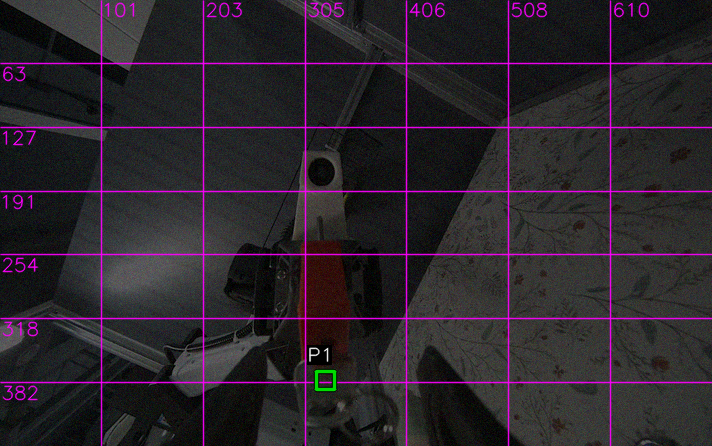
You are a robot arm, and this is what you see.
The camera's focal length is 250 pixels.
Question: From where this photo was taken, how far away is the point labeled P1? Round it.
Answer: 9 centimetres.

